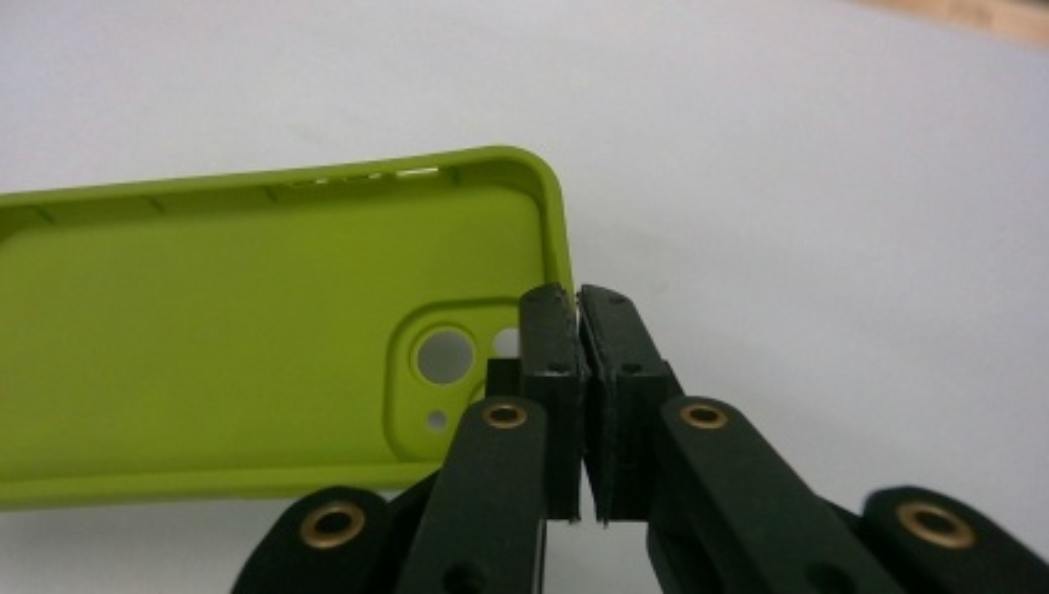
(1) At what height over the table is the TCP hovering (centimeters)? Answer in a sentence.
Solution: I'd estimate 5.4 cm.
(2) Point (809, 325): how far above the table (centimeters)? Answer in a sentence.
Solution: It's 0.0 cm up.
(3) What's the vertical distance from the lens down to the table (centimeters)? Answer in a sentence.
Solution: It's 15.3 cm up.
